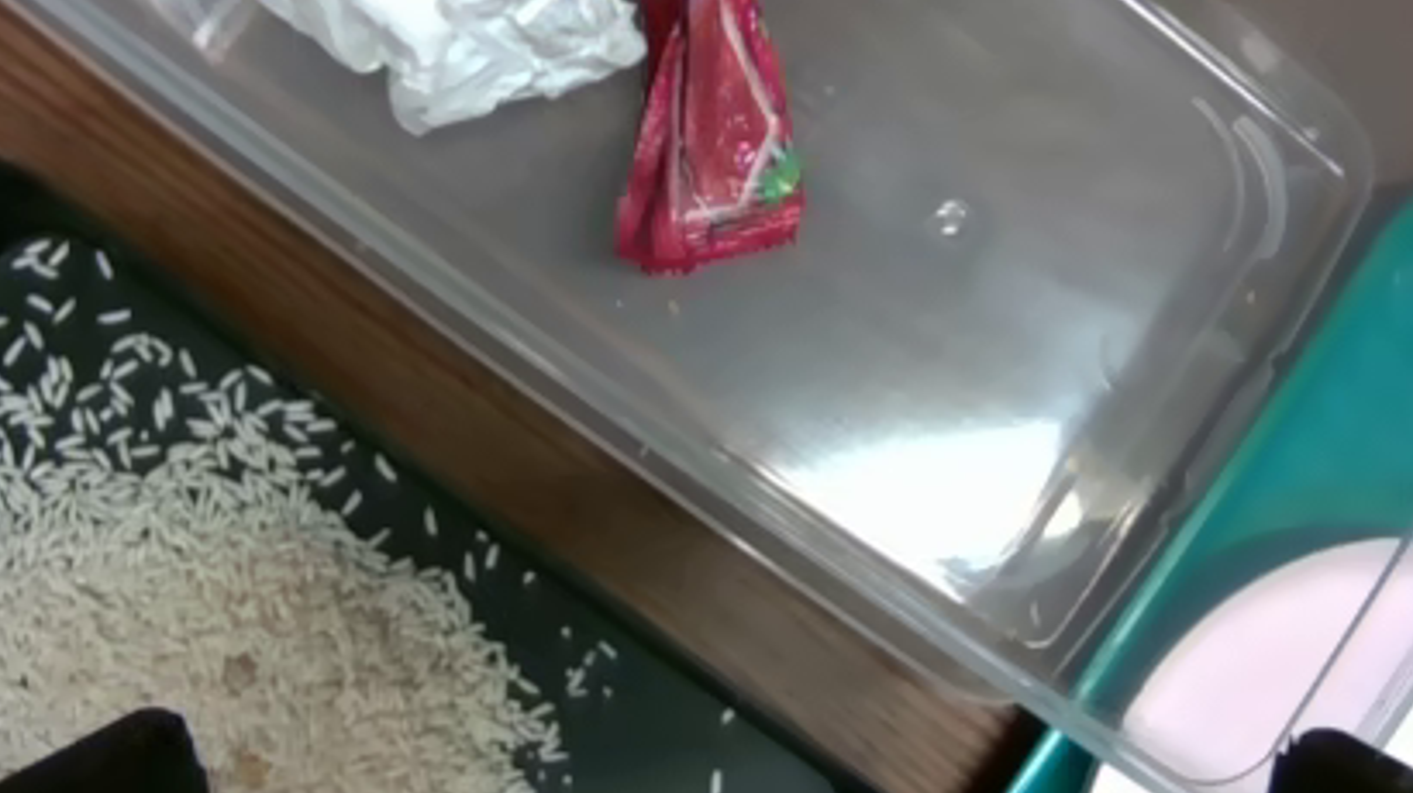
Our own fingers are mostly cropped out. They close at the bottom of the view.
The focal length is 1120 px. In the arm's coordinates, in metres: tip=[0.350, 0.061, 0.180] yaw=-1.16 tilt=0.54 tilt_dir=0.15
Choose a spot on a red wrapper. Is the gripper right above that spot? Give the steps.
Red wrapper: pixel (711, 198)
Where the gripper would land: (622, 565)
Gap right in the picture: about 0.016 m
Gap up in the picture: about 0.085 m
Picture right, in the arm's axes = (cos(yaw), sin(yaw)) = (cos(-1.16), sin(-1.16)) = (0.399, -0.917)
Picture up, in the arm's axes = (-sin(yaw), cos(yaw)) = (0.917, 0.399)
Move = gap right * picture right + gap up * picture up = 0.016 * (0.399, -0.917) + 0.085 * (0.917, 0.399) = (0.084, 0.019) m
Goal = tip + move = (0.350, 0.061) + (0.084, 0.019) = (0.434, 0.080) m
Distance to move = sqrt(0.084^2 + 0.019^2) = 0.086 m
Lined up (within 0.02 m)? 0.086 >= 0.02, so no
